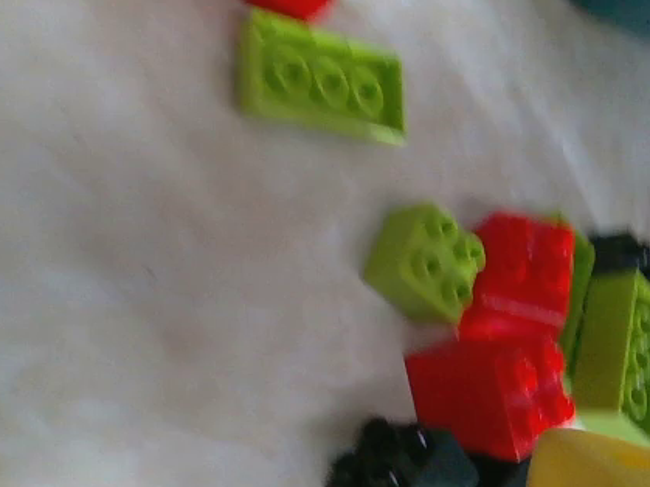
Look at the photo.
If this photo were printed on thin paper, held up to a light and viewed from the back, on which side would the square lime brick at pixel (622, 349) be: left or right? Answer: left
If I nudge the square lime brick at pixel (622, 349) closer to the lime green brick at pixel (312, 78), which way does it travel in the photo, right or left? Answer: left
